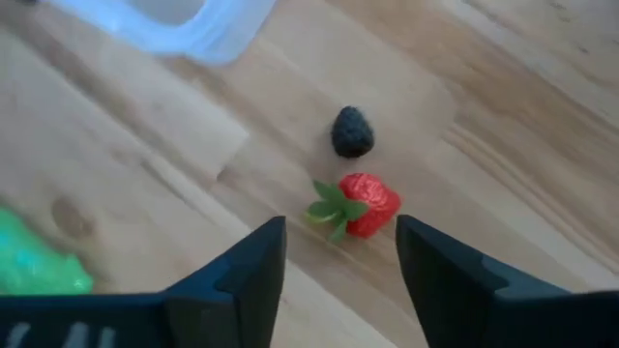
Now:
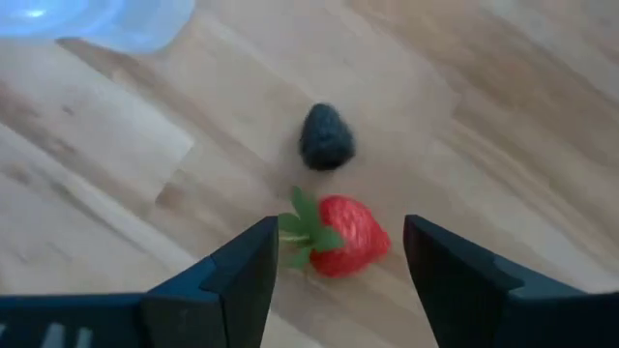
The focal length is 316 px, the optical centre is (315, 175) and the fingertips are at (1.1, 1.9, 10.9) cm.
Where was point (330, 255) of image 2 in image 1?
[356, 222]
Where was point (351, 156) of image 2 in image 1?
[371, 146]
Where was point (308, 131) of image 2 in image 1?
[337, 127]
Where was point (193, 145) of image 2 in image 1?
[248, 136]
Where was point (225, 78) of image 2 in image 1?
[275, 85]
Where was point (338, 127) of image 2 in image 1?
[362, 124]
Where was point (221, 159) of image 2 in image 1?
[269, 147]
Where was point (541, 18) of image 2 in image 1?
[531, 47]
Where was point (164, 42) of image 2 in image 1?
[232, 57]
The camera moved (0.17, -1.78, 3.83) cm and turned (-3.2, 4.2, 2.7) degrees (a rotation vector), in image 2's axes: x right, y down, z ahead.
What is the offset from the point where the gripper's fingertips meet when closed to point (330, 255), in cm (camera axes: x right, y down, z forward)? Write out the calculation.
Same point in image 1: (356, 222)
Lens distortion: small
Corrected for the turn = (356, 222) rotated by (3.2, -4.2, -2.7) degrees = (334, 202)
Parallax in y = 202 - 255 = -53 px
Pixels from centre = 202 - 175 = 27 px
Depth = (focal length * move down - pixels from centre * move ahead) / parallax = (316 * (-1.78) - 27 * 3.83) / (-53) = (-562.48 - 103.41) / (-53) = -665.89 / (-53) = 12.6 cm
Right of the camera = (x - centre x) * depth / focal length = (330 - 315) * 12.6 / 316 = 0.6 cm
Down from the camera = (y - centre y) * depth / focal length = (255 - 175) * 12.6 / 316 = 3.2 cm
Offset = (right, down, depth) - fingertips = (0.6, 3.2, 12.6) - (1.1, 1.9, 10.9) = (-0.5, 1.3, 1.7) cm
Between the fingers? no
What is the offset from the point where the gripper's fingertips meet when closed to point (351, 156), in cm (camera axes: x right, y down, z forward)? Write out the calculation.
Same point in image 1: (371, 146)
Lens distortion: small
Corrected for the turn = (371, 146) rotated by (3.2, -4.2, -2.7) degrees = (346, 126)
Parallax in y = 126 - 156 = -30 px
Pixels from centre = 126 - 175 = -49 px
Depth = (focal length * move down - pixels from centre * move ahead) / parallax = (316 * (-1.78) - (-49) * 3.83) / (-30) = (-562.48 - (-187.67)) / (-30) = -374.81 / (-30) = 12.5 cm
Right of the camera = (x - centre x) * depth / focal length = (351 - 315) * 12.5 / 316 = 1.4 cm
Down from the camera = (y - centre y) * depth / focal length = (156 - 175) * 12.5 / 316 = -0.8 cm
Offset = (right, down, depth) - fingertips = (1.4, -0.8, 12.5) - (1.1, 1.9, 10.9) = (0.3, -2.7, 1.6) cm
Between the fingers? no
